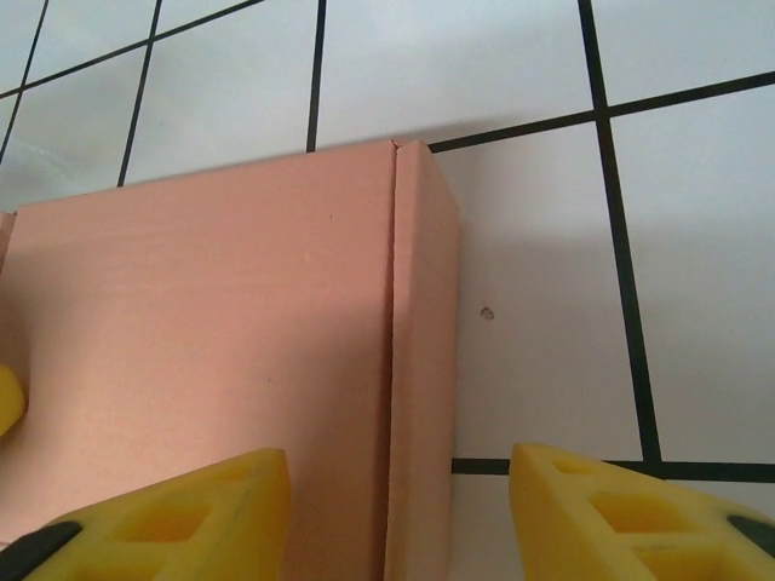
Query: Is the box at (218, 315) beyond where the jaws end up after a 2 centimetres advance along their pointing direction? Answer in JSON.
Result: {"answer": true}
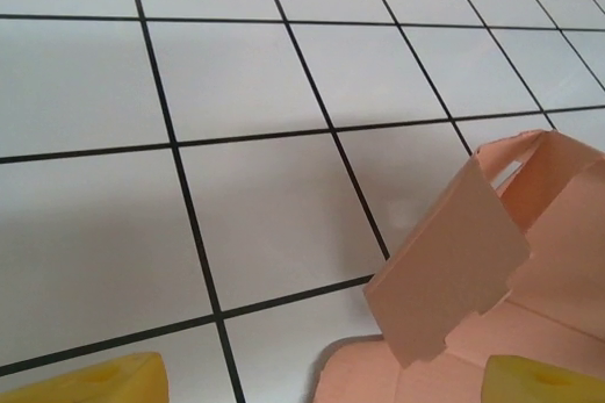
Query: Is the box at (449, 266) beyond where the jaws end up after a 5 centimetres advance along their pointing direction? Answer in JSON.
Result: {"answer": true}
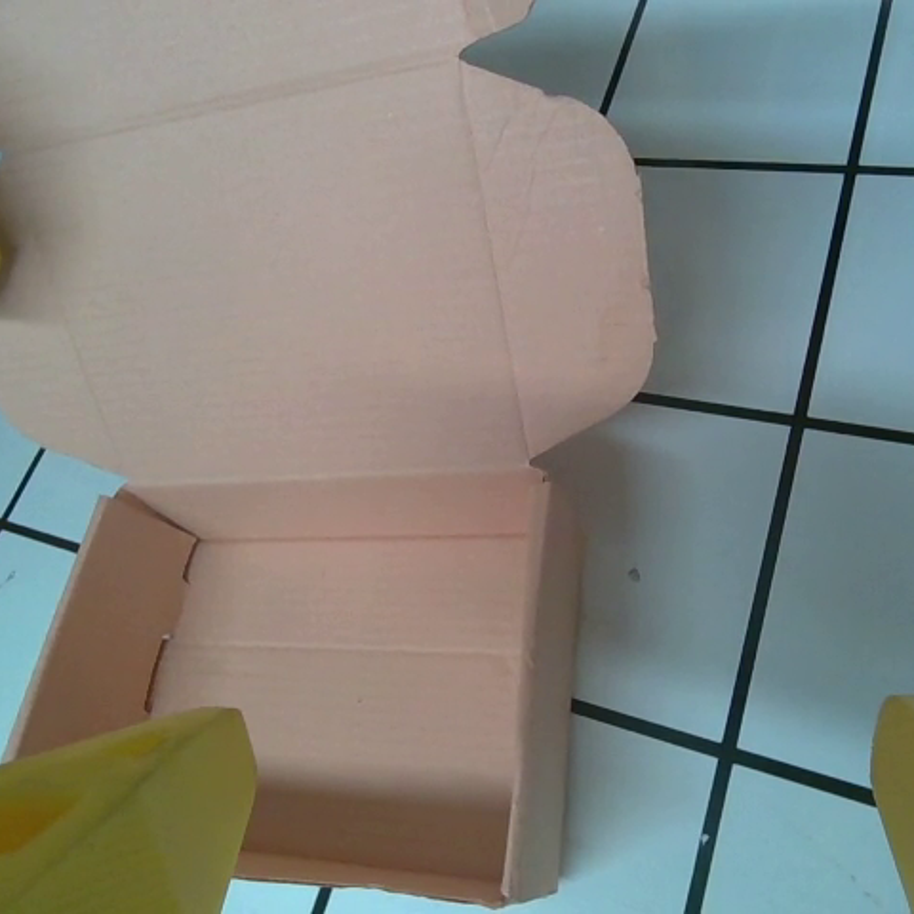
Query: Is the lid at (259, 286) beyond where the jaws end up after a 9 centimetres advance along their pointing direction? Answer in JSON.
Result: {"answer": true}
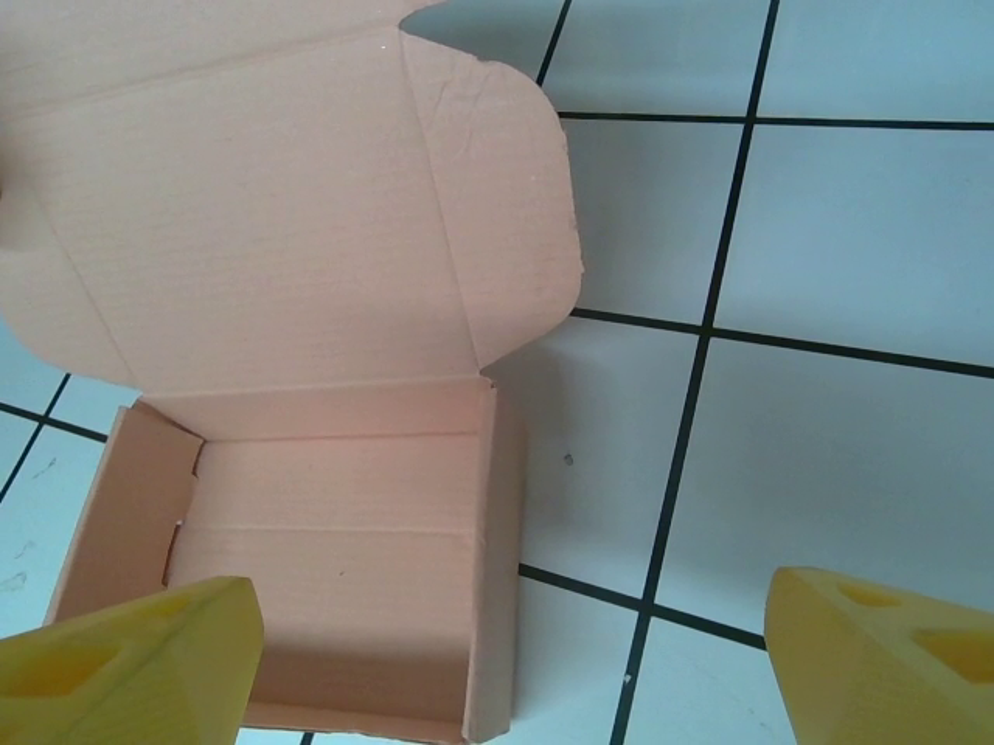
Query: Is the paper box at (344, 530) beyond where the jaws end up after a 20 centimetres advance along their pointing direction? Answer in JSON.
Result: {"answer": false}
